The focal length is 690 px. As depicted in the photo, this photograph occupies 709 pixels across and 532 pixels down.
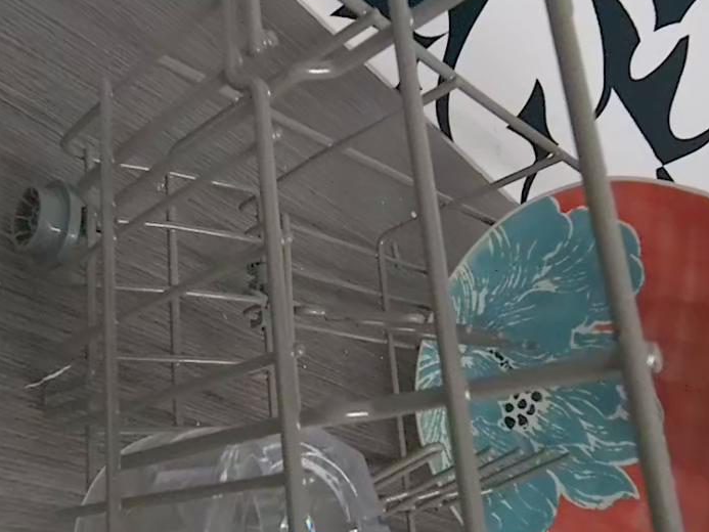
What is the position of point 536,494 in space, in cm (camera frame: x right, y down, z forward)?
(10.2, 12.3, 39.5)

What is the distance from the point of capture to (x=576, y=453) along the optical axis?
1.294ft

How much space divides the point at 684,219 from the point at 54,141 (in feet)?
1.06

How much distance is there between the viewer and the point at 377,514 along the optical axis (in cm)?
21.8

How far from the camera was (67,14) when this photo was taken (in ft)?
1.18

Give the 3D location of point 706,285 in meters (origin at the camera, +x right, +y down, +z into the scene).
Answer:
(0.176, 0.012, 0.373)

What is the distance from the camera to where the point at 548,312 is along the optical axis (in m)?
0.42

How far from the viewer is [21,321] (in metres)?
0.29

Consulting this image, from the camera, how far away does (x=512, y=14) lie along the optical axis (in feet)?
2.02

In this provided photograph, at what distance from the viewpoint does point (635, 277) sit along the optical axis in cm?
39.5

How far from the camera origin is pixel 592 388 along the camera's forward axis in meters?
0.40

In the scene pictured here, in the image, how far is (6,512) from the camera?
25.4 centimetres

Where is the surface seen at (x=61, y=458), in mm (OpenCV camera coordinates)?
(-127, 78, 279)

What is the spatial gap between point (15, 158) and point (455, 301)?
26.1 cm
